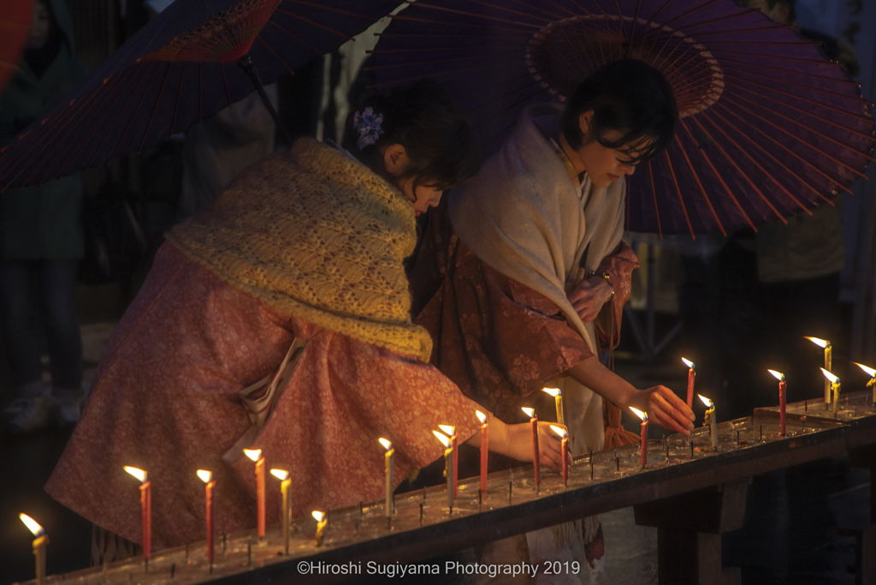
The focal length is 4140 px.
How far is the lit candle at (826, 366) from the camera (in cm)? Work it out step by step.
Edges: (804, 336), (826, 407)
Actual size ≈ 15.7 cm
Size in pixels = √((826 - 804)² + (407 - 336)²) = 74 px
Depth = focal length · actual size / size in pixels = 4140 · 15.7 / 74 = 878.4 cm
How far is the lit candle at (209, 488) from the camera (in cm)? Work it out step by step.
Edges: (198, 469), (211, 572)
Actual size ≈ 19.2 cm
Size in pixels = √((211 - 198)² + (572 - 469)²) = 104 px
Depth = focal length · actual size / size in pixels = 4140 · 19.2 / 104 = 764.3 cm
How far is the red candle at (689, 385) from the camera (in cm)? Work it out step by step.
Edges: (686, 358), (691, 406)
Actual size ≈ 9.9 cm
Size in pixels = √((691 - 686)² + (406 - 358)²) = 48 px
Depth = focal length · actual size / size in pixels = 4140 · 9.9 / 48 = 853.9 cm
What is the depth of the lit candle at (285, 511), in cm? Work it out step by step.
Edges: (274, 468), (289, 552)
Actual size ≈ 16.0 cm
Size in pixels = √((289 - 274)² + (552 - 468)²) = 85 px
Depth = focal length · actual size / size in pixels = 4140 · 16.0 / 85 = 779.3 cm
